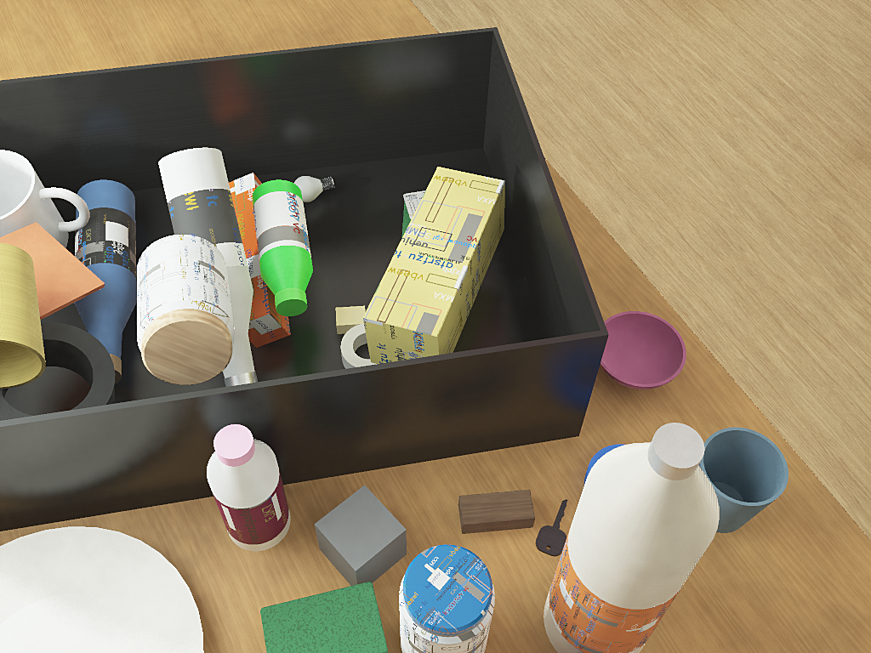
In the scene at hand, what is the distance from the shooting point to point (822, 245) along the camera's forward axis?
1.990 meters

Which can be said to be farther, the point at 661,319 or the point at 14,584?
the point at 661,319

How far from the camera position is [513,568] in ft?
2.738

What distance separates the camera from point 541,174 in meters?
0.888

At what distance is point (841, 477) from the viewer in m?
1.679

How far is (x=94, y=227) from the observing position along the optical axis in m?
0.969

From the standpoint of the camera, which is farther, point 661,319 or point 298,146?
point 298,146

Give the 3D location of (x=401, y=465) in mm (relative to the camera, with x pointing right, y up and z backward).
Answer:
(-31, -130, -890)

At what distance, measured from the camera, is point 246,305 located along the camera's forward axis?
0.895 m

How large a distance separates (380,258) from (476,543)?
337 millimetres

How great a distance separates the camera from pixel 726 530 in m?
0.849

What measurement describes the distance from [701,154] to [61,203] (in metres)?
1.498

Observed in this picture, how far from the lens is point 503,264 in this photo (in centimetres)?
102.9

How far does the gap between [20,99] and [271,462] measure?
47.8 cm

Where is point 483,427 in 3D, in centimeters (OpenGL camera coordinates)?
(4.3, -9.1, -86.0)

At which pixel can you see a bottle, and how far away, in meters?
(248,489), 0.751 meters

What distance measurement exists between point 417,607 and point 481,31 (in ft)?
1.974

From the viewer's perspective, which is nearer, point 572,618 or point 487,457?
point 572,618
